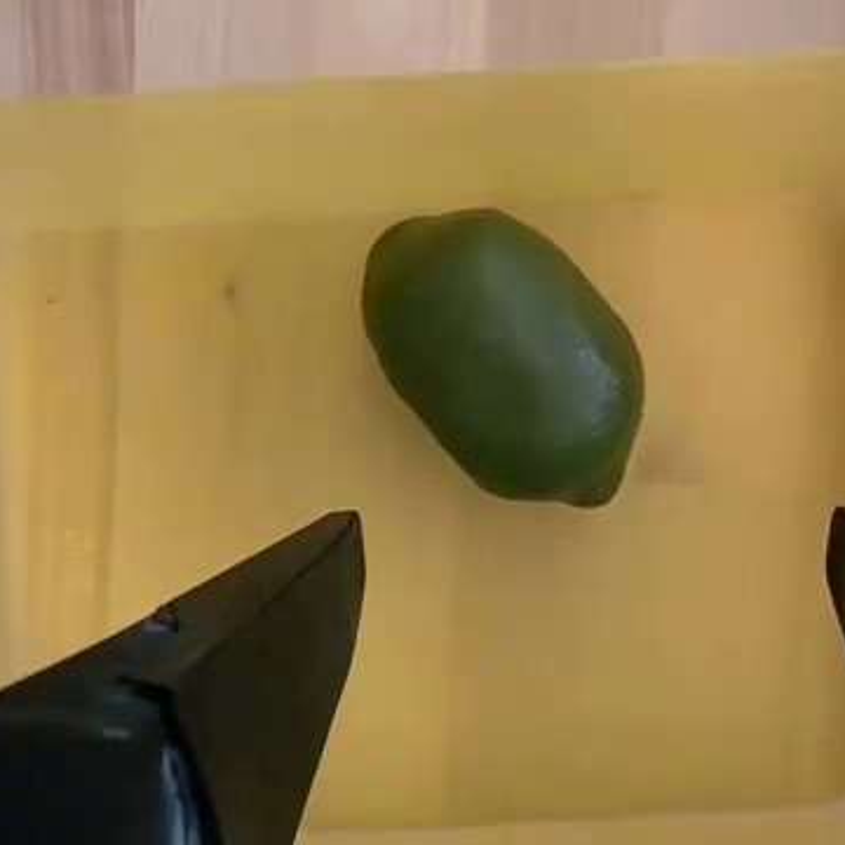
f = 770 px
How far must you still advance to be level with the yellow tray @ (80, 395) (millimeters)? Reply in plain English.
Answer: The yellow tray: 97 mm.
What left-right shift would put the TCP in line with the yellow tray (millimeters)? Reply in plain English.
Answer: Something like 127 mm to the left.
